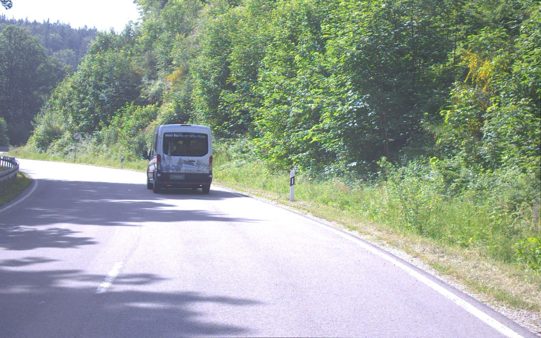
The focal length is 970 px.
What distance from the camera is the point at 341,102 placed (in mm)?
34919

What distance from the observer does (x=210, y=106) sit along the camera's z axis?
65.6 m

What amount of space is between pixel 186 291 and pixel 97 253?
432cm

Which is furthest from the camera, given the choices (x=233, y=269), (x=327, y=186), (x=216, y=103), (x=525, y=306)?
(x=216, y=103)

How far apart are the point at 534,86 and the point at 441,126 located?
280cm

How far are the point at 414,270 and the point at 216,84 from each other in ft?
173

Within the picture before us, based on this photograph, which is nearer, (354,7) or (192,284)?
(192,284)

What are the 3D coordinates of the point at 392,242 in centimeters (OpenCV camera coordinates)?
(212, 132, 1651)

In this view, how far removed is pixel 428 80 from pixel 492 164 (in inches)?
536

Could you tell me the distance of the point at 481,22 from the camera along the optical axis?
115 ft

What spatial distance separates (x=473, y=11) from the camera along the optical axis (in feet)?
129

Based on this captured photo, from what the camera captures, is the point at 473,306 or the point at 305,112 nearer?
the point at 473,306

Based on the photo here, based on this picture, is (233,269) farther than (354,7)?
No

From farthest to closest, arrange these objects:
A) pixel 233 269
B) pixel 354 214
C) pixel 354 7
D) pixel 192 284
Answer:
pixel 354 7 → pixel 354 214 → pixel 233 269 → pixel 192 284

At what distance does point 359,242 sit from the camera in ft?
54.4

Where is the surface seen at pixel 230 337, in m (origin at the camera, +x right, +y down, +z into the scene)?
(-0.32, 1.41, 7.99)

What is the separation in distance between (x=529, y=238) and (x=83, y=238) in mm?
7593

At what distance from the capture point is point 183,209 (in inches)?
992

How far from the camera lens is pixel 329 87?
39086 mm

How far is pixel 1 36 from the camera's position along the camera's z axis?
157ft

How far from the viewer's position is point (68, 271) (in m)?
12.4

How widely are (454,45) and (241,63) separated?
25856mm

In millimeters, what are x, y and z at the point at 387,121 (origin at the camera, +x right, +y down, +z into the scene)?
(4298, -1586, 35000)
